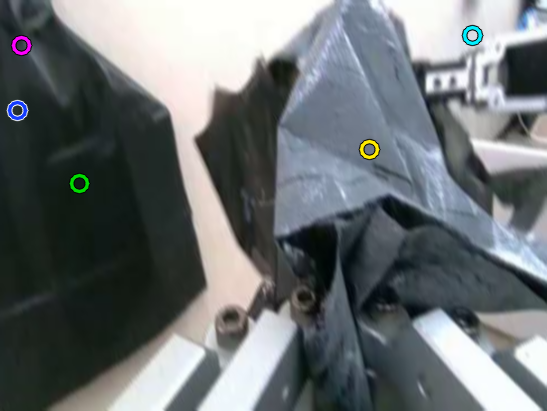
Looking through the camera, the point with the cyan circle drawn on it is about 58.7 inches away.
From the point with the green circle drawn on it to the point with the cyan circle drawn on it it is 62.6 inches.
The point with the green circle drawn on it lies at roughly 18.2 inches from the camera.
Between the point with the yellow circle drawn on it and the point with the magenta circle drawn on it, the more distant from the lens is the point with the magenta circle drawn on it.
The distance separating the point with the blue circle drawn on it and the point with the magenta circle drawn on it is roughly 2.1 inches.
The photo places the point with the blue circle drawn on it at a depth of 16.2 inches.
